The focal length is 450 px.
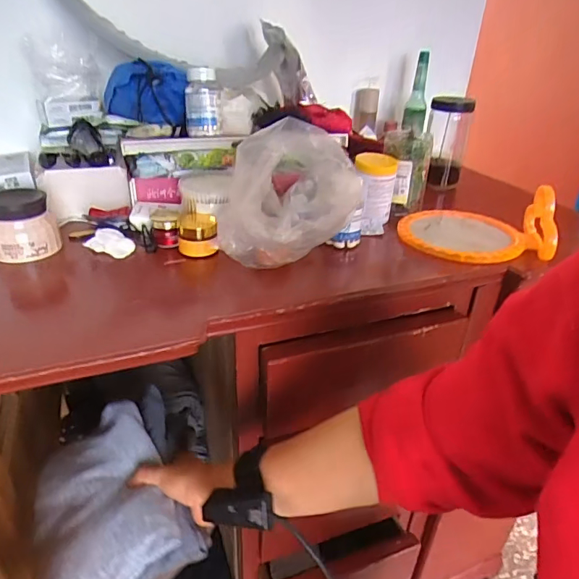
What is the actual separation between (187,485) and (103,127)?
58.6 cm

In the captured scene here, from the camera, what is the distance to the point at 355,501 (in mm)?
425

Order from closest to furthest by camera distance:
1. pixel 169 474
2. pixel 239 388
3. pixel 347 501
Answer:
pixel 347 501, pixel 169 474, pixel 239 388

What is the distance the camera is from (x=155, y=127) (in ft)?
2.324

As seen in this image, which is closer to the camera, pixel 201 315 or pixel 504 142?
pixel 201 315

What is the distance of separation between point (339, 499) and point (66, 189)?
0.572 meters

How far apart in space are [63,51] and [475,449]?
0.782m

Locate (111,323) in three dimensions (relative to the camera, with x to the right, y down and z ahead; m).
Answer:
(-0.284, 0.054, 0.722)

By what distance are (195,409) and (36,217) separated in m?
0.532

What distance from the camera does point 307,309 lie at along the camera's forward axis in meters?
0.546

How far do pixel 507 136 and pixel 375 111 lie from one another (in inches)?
11.89

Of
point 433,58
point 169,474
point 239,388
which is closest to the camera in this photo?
point 169,474

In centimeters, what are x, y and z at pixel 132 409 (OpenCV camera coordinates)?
(-20.9, 15.9, 60.0)

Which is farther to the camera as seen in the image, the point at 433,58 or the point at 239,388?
the point at 433,58

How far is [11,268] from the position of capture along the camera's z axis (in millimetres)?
589

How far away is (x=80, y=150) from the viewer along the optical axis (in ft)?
2.256

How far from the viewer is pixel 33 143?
2.744 ft

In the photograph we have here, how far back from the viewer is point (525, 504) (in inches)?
12.65

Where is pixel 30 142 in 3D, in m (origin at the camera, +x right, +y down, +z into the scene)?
(-0.478, -0.271, 0.838)

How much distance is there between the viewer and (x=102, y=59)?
709mm

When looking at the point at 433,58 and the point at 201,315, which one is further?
the point at 433,58

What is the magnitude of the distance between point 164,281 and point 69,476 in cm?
28.0

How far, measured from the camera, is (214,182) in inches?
26.65
